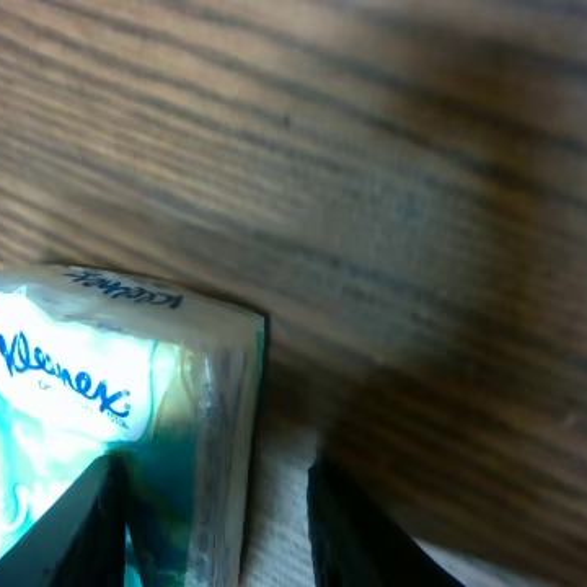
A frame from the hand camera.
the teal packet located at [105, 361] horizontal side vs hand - Left
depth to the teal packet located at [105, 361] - 3 inches
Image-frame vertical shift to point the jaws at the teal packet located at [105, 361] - Up
